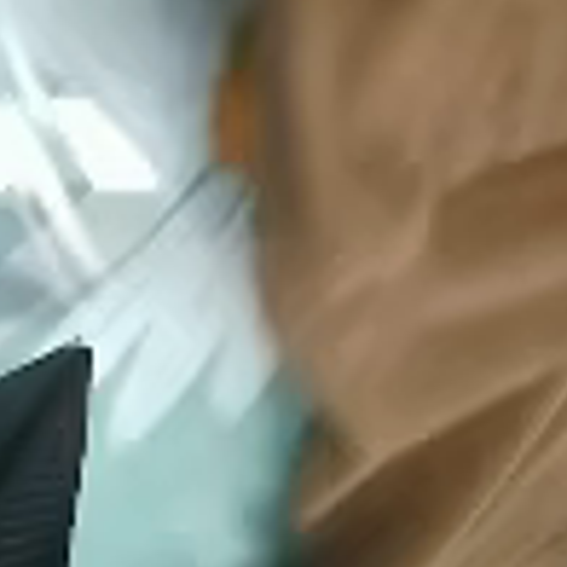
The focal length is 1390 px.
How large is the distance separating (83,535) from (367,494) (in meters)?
0.068

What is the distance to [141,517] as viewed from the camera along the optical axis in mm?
223

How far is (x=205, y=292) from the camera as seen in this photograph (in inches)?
7.74

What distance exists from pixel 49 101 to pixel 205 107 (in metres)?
0.023

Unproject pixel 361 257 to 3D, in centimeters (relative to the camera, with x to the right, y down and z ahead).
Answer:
(1.2, -0.4, 20.9)

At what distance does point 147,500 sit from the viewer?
22.1cm

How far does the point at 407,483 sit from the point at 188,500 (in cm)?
5.3

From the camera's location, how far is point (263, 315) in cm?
20.9

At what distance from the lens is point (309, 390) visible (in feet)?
0.759

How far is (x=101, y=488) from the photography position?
0.211 meters

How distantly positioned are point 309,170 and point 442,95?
2.7 centimetres

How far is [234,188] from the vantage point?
18.7 centimetres

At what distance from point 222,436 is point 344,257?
0.038 meters

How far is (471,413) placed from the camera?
0.260 m

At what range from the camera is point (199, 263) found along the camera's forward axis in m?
0.192

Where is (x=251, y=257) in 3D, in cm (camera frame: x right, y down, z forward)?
(-0.4, -0.4, 19.8)

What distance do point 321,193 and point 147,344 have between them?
32 millimetres

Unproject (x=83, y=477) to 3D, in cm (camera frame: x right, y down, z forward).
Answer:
(-2.9, 2.8, 20.7)

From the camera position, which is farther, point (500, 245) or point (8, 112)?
point (500, 245)

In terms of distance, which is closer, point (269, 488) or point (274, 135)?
point (274, 135)
